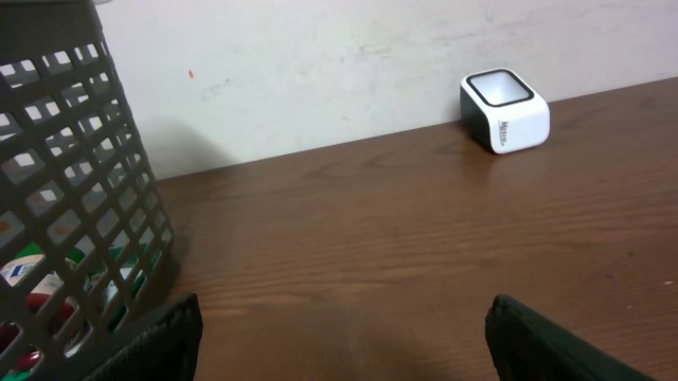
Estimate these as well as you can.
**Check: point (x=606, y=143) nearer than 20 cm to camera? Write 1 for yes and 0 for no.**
0

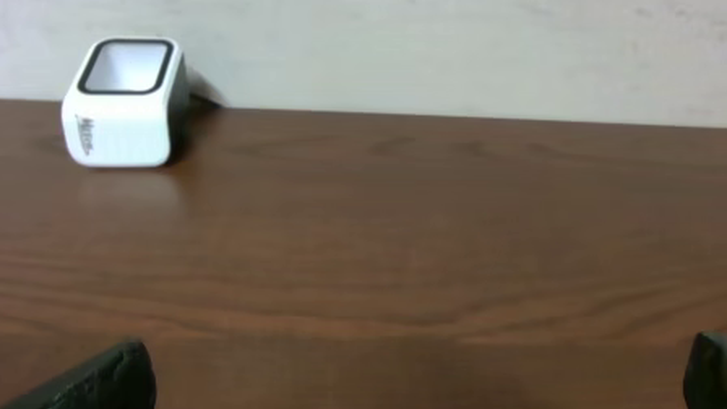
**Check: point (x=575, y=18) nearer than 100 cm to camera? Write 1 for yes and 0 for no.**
1

